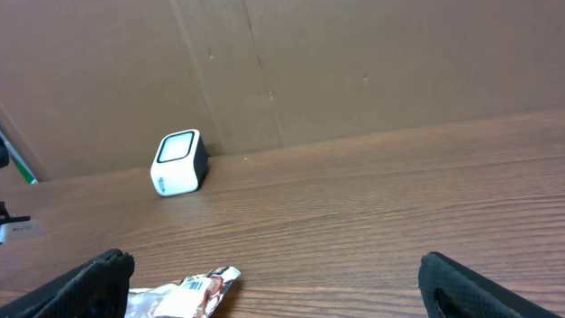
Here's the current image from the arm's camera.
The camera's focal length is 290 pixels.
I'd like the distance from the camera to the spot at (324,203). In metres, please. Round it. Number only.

0.43

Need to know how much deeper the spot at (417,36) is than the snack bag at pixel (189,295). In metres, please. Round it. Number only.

0.21

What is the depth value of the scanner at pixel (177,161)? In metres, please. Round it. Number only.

0.55

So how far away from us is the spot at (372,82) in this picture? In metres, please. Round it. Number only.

0.56

